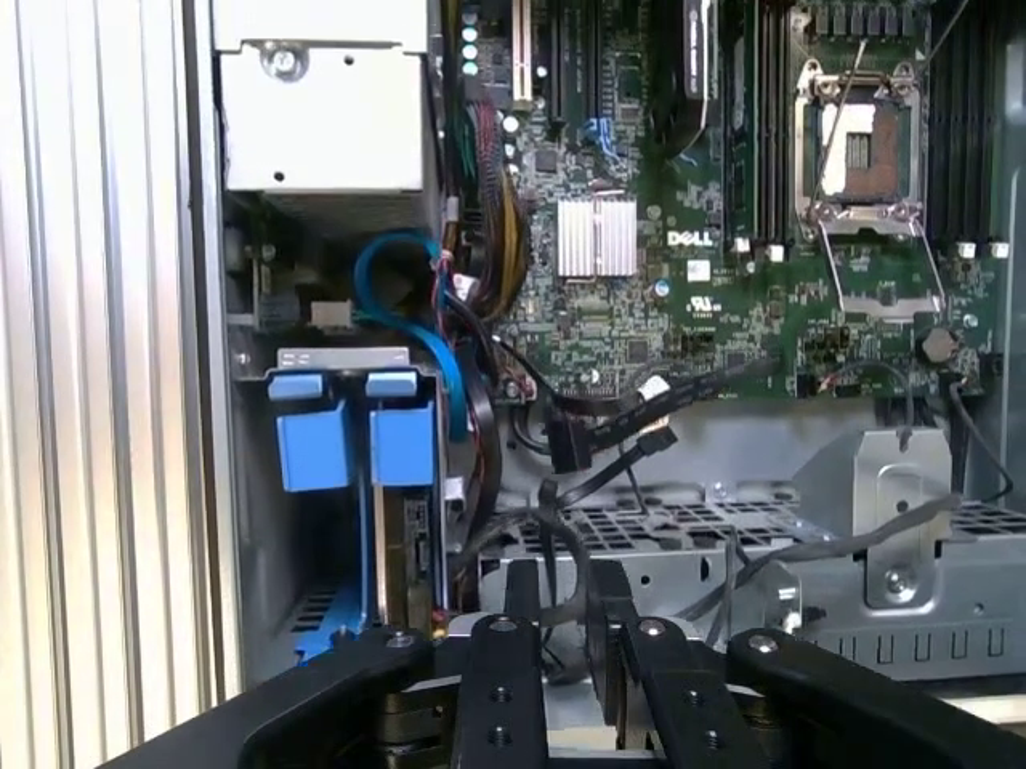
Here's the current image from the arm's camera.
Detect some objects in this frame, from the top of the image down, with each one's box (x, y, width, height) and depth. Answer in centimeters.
- green motherboard: [463, 0, 544, 397]; 33.9 cm
- silver heatsink: [556, 197, 82, 82]; 34.6 cm
- black cable: [444, 288, 56, 98]; 27.1 cm
- black cable: [494, 336, 146, 81]; 35.4 cm
- black cable: [457, 344, 46, 194]; 25.1 cm
- blue plastic latch: [366, 370, 52, 29]; 21.1 cm
- blue plastic latch: [268, 373, 57, 29]; 20.9 cm
- blue plastic latch: [277, 401, 74, 91]; 21.5 cm
- blue plastic latch: [370, 402, 66, 85]; 21.7 cm
- black cable: [508, 404, 43, 53]; 36.0 cm
- metal bracket: [853, 429, 98, 180]; 29.2 cm
- black cable: [678, 495, 282, 127]; 26.2 cm
- black cable: [705, 527, 32, 120]; 27.2 cm
- metal bracket: [755, 561, 48, 73]; 23.3 cm

